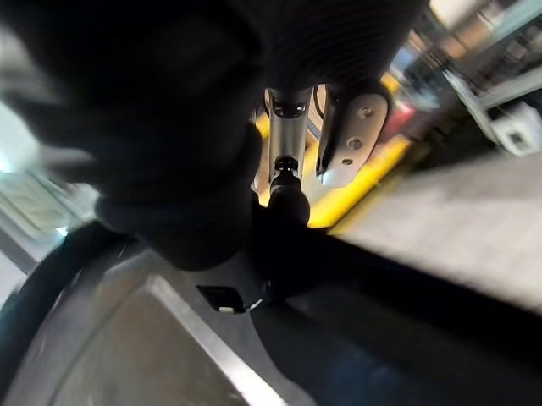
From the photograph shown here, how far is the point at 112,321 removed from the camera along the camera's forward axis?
0.121 metres

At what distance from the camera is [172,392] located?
0.413 ft

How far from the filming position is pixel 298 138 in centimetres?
11.5

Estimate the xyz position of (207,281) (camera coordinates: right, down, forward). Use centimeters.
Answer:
(-2.2, 2.7, 10.1)

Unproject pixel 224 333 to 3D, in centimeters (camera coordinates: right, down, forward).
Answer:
(-1.7, 5.3, 11.2)

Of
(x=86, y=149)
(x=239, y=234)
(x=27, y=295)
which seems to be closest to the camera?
(x=86, y=149)

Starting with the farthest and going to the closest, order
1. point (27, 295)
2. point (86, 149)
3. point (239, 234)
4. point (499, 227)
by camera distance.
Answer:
1. point (499, 227)
2. point (27, 295)
3. point (239, 234)
4. point (86, 149)

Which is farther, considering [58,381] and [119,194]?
[58,381]

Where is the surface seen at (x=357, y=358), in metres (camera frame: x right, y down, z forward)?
(0.031, 0.048, 0.084)

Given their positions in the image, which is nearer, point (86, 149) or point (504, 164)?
point (86, 149)

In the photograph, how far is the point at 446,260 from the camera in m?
0.912

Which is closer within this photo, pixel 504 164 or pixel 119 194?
pixel 119 194

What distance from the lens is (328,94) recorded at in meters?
0.073

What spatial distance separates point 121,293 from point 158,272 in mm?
29

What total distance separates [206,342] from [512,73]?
160.5 centimetres

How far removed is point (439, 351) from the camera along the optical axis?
7.1 cm

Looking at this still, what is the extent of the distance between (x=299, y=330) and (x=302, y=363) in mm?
13

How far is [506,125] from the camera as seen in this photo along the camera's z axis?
103.5cm

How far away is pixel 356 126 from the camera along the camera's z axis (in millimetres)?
79

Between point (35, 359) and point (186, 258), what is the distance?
8.3 centimetres

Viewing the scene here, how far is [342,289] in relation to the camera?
84 mm

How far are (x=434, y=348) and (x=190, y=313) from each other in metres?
0.106

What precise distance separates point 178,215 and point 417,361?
0.080 m
